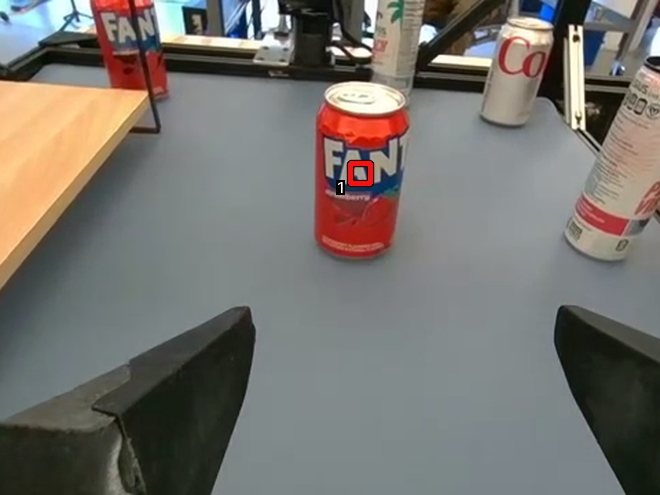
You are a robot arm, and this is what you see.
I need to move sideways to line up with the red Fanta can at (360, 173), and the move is 1.3 cm left.
